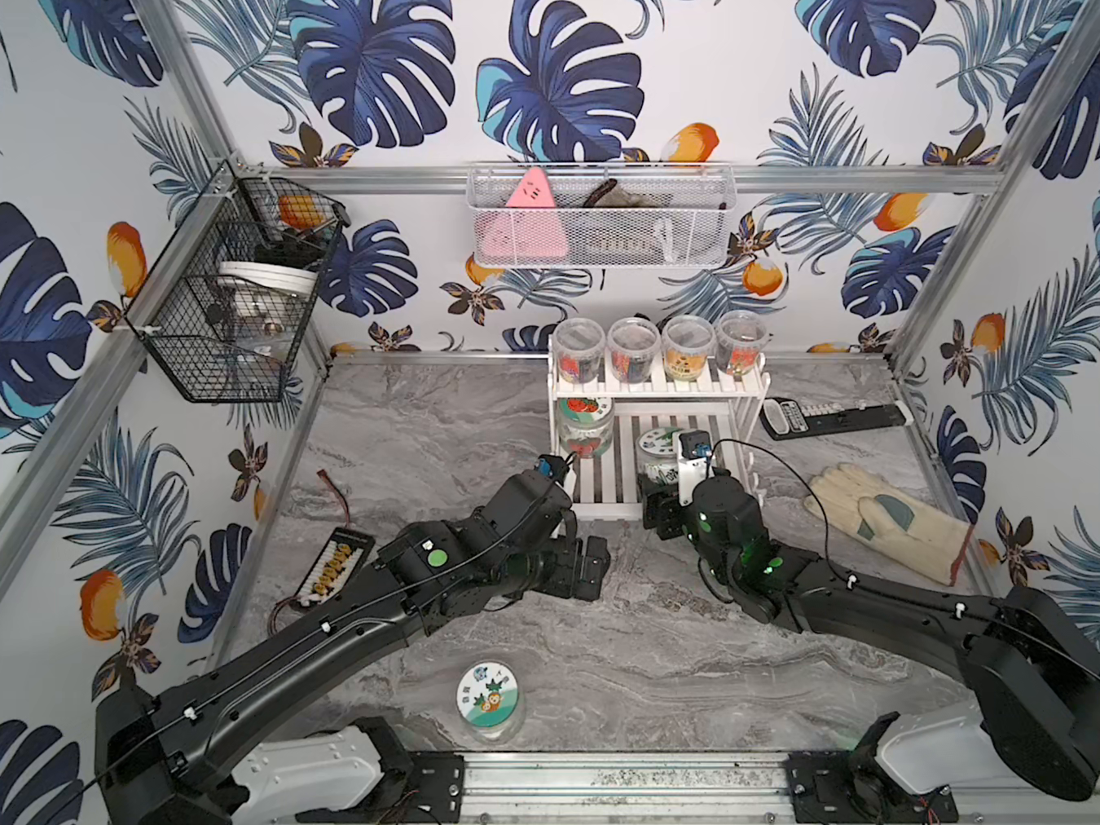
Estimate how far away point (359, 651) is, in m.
0.458
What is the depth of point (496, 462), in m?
1.080
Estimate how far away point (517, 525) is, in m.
0.536
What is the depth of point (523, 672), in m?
0.858
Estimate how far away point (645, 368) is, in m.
0.813
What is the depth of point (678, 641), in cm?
88.3
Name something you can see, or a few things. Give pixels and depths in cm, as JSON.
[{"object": "clear jar", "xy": [688, 341], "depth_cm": 79.2}, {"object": "black remote control", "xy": [780, 417], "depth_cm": 113.7}, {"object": "white bowl in basket", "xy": [275, 283], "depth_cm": 80.9}]
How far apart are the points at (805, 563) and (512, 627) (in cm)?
45.2
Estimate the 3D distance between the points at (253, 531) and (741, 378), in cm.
83.9
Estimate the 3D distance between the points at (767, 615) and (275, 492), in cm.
88.1
